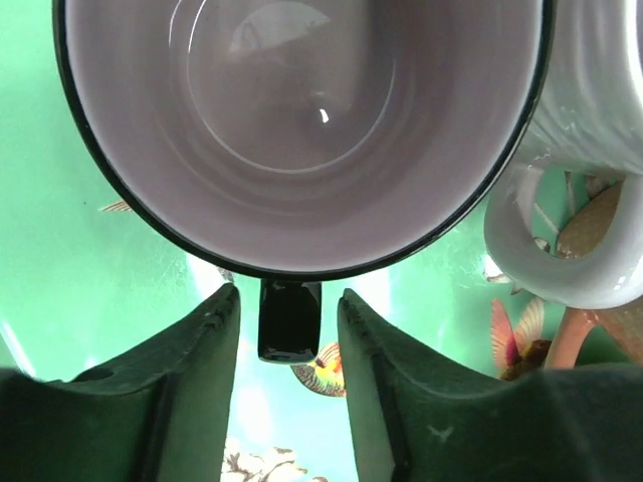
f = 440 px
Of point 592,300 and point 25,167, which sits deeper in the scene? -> point 25,167
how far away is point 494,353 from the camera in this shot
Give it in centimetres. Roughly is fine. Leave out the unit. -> 21
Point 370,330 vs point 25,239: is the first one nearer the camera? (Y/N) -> Y
